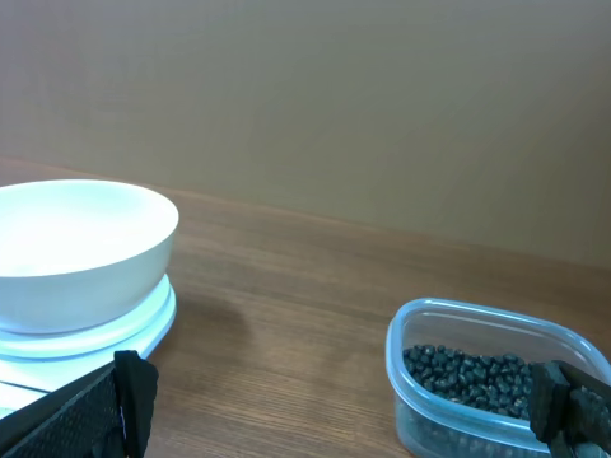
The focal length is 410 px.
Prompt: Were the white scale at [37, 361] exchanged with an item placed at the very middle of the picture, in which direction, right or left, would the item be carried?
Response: left

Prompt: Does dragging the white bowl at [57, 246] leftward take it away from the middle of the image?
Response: yes

